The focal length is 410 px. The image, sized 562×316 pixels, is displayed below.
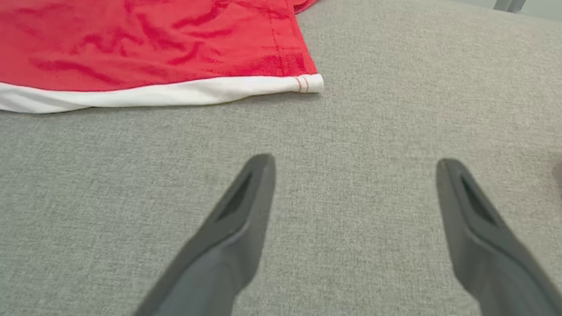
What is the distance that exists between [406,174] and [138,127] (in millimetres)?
175

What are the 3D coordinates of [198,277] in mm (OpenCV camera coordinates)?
(-14, 21, 74)

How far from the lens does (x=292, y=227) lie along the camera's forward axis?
0.228 metres

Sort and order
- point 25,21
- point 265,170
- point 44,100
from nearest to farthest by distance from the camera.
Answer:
point 265,170, point 44,100, point 25,21

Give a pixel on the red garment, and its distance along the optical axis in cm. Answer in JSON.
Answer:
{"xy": [116, 22], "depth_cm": 32.0}

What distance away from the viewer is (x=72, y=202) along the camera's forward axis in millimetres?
235

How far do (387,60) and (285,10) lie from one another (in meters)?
0.101

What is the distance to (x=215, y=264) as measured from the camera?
0.077m

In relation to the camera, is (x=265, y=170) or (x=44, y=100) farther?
(x=44, y=100)

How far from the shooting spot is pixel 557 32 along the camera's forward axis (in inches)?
16.64

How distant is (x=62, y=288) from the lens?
0.677 feet

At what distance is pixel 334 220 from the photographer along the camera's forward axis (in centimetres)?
23.1

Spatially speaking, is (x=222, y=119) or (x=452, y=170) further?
(x=222, y=119)

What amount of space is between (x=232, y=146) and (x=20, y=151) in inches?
4.87

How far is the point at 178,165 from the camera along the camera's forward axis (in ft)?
0.822

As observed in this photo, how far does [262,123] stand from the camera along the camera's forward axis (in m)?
0.275

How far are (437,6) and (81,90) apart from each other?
37.0cm

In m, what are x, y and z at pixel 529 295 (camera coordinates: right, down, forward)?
(0.042, 0.023, 0.063)
